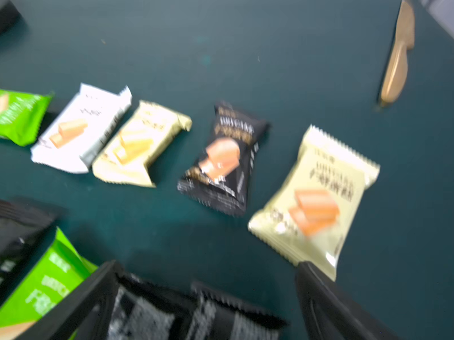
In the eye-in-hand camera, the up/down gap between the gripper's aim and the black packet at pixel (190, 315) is two centimetres down.
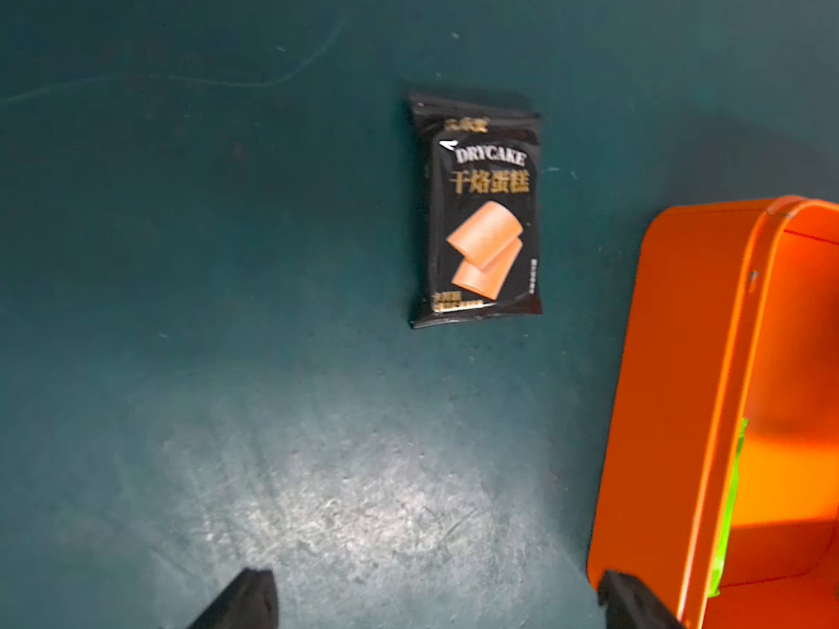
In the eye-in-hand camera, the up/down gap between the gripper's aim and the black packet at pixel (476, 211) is five centimetres up.
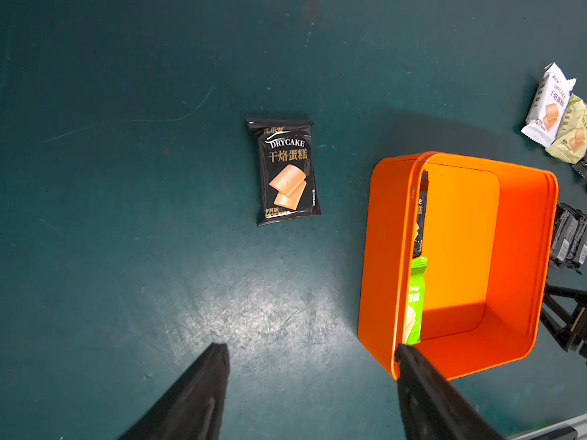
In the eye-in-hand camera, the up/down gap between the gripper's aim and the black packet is three centimetres up.
